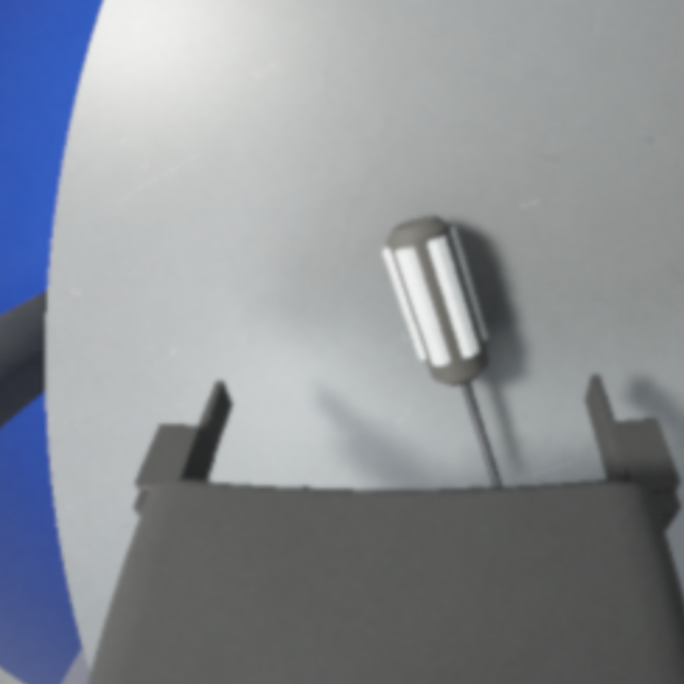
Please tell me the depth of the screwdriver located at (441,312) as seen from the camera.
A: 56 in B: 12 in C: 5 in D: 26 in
C: 5 in

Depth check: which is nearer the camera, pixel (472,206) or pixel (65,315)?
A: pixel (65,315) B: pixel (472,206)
B: pixel (472,206)

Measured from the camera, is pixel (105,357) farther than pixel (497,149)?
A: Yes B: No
A: Yes

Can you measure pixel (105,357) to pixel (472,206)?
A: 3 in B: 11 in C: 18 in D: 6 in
D: 6 in

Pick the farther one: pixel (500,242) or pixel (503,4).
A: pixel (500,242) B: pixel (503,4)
A: pixel (500,242)

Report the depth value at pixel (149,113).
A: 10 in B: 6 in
B: 6 in

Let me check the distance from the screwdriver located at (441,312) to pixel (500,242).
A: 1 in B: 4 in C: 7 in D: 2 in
A: 1 in

